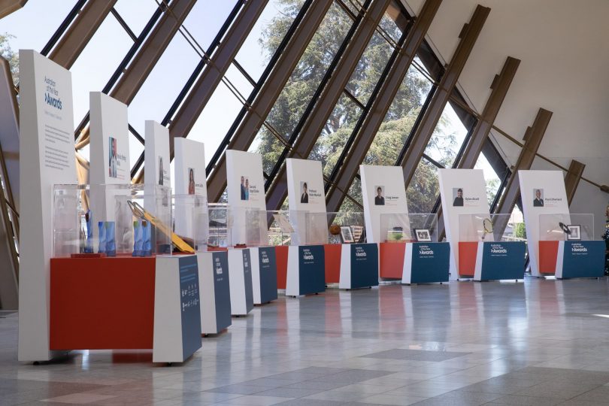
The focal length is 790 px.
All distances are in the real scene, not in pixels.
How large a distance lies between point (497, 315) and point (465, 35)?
13.3 metres

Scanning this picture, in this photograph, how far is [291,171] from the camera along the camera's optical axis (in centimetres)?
1523

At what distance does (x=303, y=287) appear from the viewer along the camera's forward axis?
1412cm

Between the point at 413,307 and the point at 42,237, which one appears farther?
the point at 413,307

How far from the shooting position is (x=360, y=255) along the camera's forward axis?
52.6 ft

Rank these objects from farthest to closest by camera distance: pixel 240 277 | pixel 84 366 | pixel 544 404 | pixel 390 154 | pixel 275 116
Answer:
pixel 390 154 → pixel 275 116 → pixel 240 277 → pixel 84 366 → pixel 544 404

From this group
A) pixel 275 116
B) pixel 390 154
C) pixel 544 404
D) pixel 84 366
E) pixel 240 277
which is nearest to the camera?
pixel 544 404

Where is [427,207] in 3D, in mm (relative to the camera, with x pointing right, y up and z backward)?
(3297, -131, -21234)

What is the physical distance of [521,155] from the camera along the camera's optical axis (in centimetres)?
2350

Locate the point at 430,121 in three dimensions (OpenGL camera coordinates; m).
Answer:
(3.27, 2.12, -20.53)

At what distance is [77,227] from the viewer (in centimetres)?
698

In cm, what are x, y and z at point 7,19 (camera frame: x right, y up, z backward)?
(-404, 249, -1075)

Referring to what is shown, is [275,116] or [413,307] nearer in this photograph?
[413,307]

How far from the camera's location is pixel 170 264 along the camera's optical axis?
6672 mm

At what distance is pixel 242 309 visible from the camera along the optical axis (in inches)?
418

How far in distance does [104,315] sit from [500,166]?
18.6 m

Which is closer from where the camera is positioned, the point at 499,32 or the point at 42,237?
the point at 42,237

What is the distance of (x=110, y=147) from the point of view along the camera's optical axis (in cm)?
809

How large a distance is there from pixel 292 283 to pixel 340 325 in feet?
15.1

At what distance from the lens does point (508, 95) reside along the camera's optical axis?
2350 centimetres

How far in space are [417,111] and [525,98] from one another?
15.6 ft

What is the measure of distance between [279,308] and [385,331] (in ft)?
10.8

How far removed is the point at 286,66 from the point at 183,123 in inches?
127
